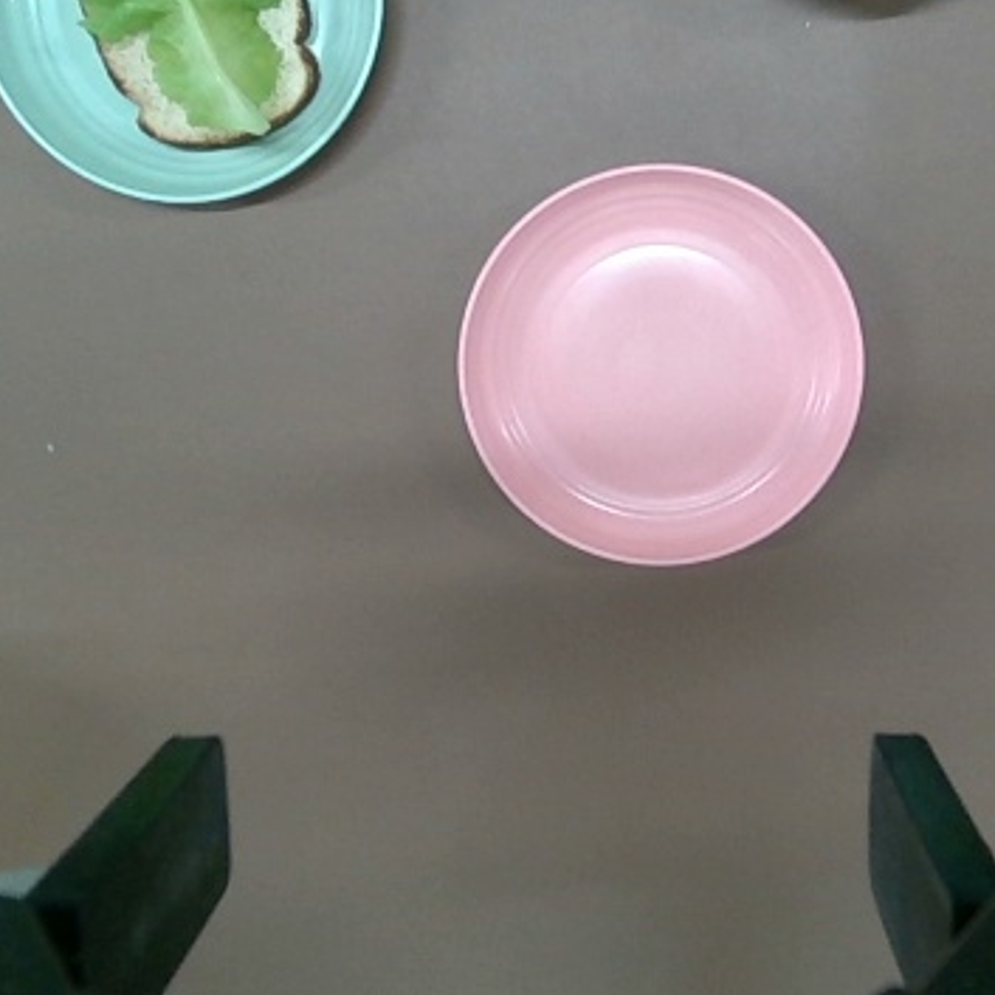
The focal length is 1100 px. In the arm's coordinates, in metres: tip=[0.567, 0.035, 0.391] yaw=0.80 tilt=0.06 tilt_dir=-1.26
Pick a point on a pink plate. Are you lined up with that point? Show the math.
Pink plate: at (658, 328)
Going straight down, the gripper lands at: (622, 360)
Offset right in the image ≈ 0.018 m
Offset up in the image ≈ 0.016 m
Image right, in the arm's axes = (cos(yaw), sin(yaw)) = (cos(0.80), sin(0.80)) = (0.697, 0.717)
Image up, in the arm's axes = (-sin(yaw), cos(yaw)) = (-0.717, 0.697)
Move = offset right * image right + offset up * image up = 0.018 * (0.697, 0.717) + 0.016 * (-0.717, 0.697) = (0.001, 0.024) m
Goal = tip + move = (0.567, 0.035) + (0.001, 0.024) = (0.568, 0.059) m
Length of the move = sqrt(0.001^2 + 0.024^2) = 0.024 m
Lined up (within 0.02 m)? 0.024 >= 0.02, so no
